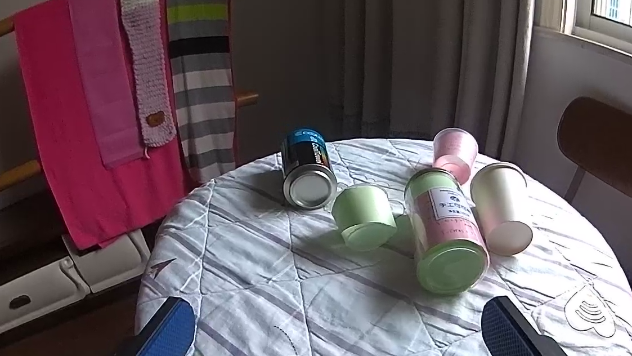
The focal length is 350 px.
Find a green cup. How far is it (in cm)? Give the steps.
Pixel: (362, 219)
Opposite edges: (352, 186), (375, 248)
Size in pixels = √((375 − 352)² + (248 − 186)²) = 66 px
Real size ≈ 6.8 cm
Distance = focal length × real size / size in pixels = 350 × 6.8 / 66 = 36.1 cm
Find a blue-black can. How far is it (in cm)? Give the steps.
Pixel: (307, 175)
Opposite edges: (284, 170), (331, 167)
Size in pixels = √((331 − 284)² + (170 − 167)²) = 47 px
Real size ≈ 5.6 cm
Distance = focal length × real size / size in pixels = 350 × 5.6 / 47 = 41.7 cm
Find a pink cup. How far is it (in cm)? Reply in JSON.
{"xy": [455, 154], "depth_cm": 43.5}
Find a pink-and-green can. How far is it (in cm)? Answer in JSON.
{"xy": [447, 237], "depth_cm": 27.7}
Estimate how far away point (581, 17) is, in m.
0.719
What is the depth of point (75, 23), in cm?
68.6
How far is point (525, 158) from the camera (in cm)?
90.9
